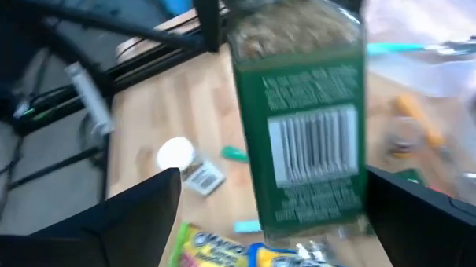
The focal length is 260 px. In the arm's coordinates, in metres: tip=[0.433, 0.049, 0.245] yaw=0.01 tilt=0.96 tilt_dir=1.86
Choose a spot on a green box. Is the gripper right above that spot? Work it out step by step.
Green box: at (301, 93)
Spot straight below the gripper: (275, 180)
Offset right in the image ≈ 0.020 m
Offset up in the image ≈ 0.012 m
Image right, in the arm's axes = (cos(yaw), sin(yaw)) = (cos(0.01), sin(0.01)) = (1.000, 0.010)
Image up, in the arm's axes = (-sin(yaw), cos(yaw)) = (-0.010, 1.000)
Move = offset right × image right + offset up × image up = 0.020 × (1.000, 0.010) + 0.012 × (-0.010, 1.000) = (0.020, 0.012) m
Target = tip + move = (0.433, 0.049) + (0.020, 0.012) = (0.453, 0.061) m
Length of the move = √(0.020² + 0.012²) = 0.023 m
Lined up (within 0.02 m)? 0.023 ≥ 0.02, so no
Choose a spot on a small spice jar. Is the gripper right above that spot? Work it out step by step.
Small spice jar: at (201, 175)
Spot straight below the gripper: (275, 180)
Offset right in the image ≈ -0.154 m
Offset up in the image ≈ 0.096 m
Image right, in the arm's axes = (cos(yaw), sin(yaw)) = (cos(0.01), sin(0.01)) = (1.000, 0.010)
Image up, in the arm's axes = (-sin(yaw), cos(yaw)) = (-0.010, 1.000)
Move = offset right × image right + offset up × image up = -0.154 × (1.000, 0.010) + 0.096 × (-0.010, 1.000) = (-0.155, 0.094) m
Target = tip + move = (0.433, 0.049) + (-0.155, 0.094) = (0.278, 0.143) m
Length of the move = √((-0.155)² + 0.094²) = 0.181 m
Lined up (within 0.02 m)? 0.181 ≥ 0.02, so no
